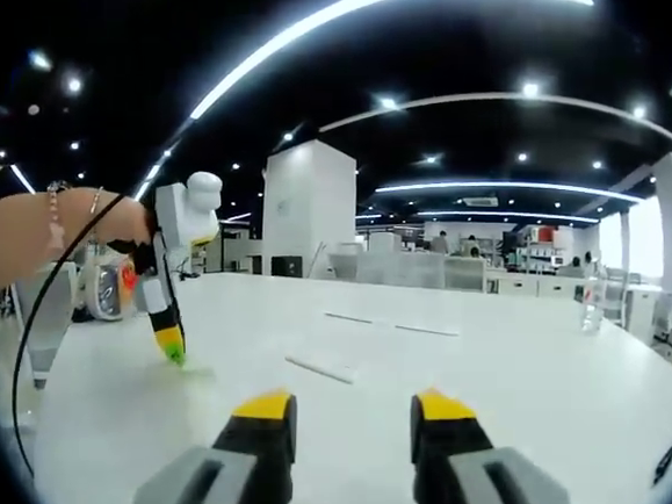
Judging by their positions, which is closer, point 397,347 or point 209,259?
point 397,347

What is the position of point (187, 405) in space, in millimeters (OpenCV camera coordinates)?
(-143, 138, 165)

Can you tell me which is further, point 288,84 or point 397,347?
point 288,84

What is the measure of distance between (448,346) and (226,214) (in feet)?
18.894

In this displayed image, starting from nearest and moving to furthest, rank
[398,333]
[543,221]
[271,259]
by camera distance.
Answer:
[398,333] < [271,259] < [543,221]

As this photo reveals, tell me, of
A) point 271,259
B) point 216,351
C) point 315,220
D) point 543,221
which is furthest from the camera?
point 543,221

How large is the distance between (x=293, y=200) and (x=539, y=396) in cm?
342.8

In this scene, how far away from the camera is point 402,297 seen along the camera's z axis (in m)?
0.801

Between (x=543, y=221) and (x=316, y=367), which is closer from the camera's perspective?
(x=316, y=367)

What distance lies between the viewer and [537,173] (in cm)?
341.0

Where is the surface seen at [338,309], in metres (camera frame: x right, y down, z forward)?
(0.005, 0.148, 0.619)

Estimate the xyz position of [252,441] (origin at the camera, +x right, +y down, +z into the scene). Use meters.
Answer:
(-0.030, 0.063, 0.062)

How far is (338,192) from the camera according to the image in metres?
3.604

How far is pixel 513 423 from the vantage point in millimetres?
130

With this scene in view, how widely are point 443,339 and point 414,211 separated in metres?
5.028

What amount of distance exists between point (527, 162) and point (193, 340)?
16.200 ft

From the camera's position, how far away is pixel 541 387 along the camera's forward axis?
0.564ft

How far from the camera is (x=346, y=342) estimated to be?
37.8 cm

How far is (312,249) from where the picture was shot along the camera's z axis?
10.475 ft

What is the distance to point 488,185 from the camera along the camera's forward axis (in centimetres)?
427.9

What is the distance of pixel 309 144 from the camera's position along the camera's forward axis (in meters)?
3.256

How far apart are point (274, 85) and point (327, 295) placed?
2612mm

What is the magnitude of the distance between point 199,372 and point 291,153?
361.8cm
